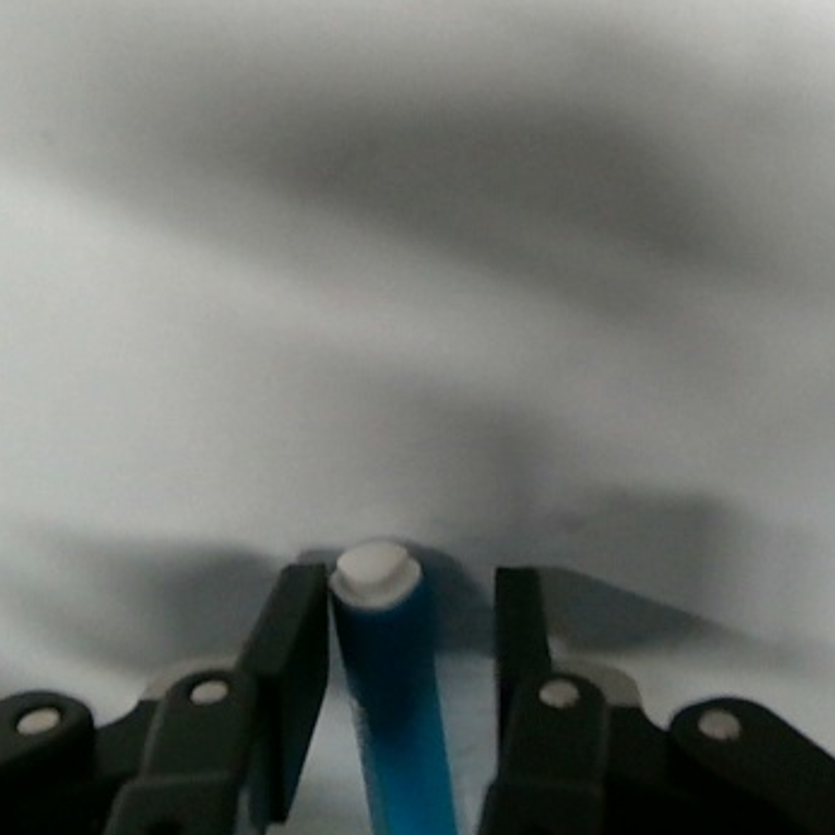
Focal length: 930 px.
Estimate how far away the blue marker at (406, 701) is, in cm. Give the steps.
Physical size ≈ 1.4 cm
Edge pixels: (354, 710), (438, 697)
Apparent size = √((438 − 354)² + (710 − 697)²) = 85 px
Distance = focal length × physical size / apparent size = 930 × 1.4 / 85 = 15.3 cm
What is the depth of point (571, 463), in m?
0.16
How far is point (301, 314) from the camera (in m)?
0.15
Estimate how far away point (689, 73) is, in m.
0.14
